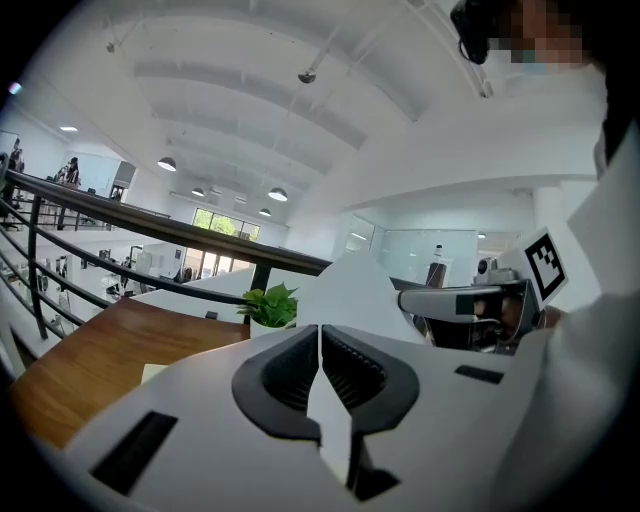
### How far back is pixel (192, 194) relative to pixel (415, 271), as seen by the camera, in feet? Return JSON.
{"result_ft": 4.5}

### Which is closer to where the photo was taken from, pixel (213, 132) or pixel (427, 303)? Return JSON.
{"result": "pixel (427, 303)"}

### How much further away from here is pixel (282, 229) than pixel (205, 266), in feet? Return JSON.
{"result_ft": 4.3}

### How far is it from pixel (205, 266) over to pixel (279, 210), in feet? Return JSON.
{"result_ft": 11.7}

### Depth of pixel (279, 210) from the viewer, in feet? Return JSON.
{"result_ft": 19.6}

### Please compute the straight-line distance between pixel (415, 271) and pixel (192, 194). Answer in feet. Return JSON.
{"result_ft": 26.0}

